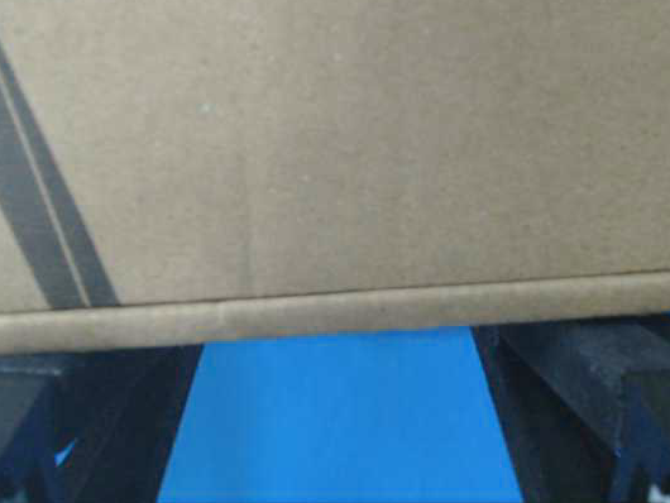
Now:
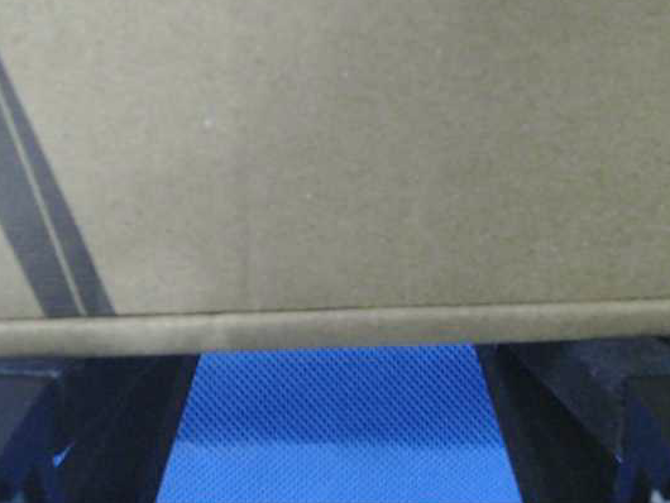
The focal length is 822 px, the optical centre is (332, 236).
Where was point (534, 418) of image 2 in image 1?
on the gripper
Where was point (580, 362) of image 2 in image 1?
on the gripper
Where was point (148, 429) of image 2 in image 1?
on the gripper
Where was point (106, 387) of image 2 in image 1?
on the gripper
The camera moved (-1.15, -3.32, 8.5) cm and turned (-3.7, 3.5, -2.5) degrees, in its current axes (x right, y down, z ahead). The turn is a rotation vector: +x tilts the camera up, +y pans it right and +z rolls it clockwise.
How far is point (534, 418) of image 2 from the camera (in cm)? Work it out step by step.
Same point in image 1: it moves with the camera, so can't triangulate
Depth by eye: about 12.5 cm
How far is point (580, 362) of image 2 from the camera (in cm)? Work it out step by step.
Same point in image 1: it moves with the camera, so can't triangulate
Depth by eye: about 9.7 cm
